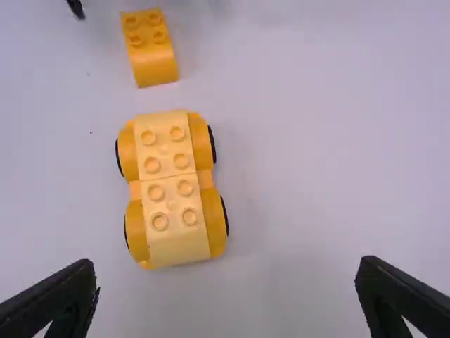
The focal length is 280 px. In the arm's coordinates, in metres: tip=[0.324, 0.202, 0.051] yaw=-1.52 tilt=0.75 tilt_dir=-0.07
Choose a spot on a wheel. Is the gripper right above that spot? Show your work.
Wheel: at (209, 132)
Spot straight below the gripper: (214, 265)
Offset right in the image ≈ -0.005 m
Offset up in the image ≈ 0.083 m
Image right, in the arm's axes = (cos(yaw), sin(yaw)) = (cos(-1.52), sin(-1.52)) = (0.051, -0.999)
Image up, in the arm's axes = (-sin(yaw), cos(yaw)) = (0.999, 0.051)
Move = offset right · image right + offset up · image up = -0.005 · (0.051, -0.999) + 0.083 · (0.999, 0.051) = (0.083, 0.009) m
New position = tip + move = (0.324, 0.202) + (0.083, 0.009) = (0.407, 0.211) m
Distance to move = √(0.083² + 0.009²) = 0.083 m
Lined up (within 0.02 m)? 0.083 ≥ 0.02, so no
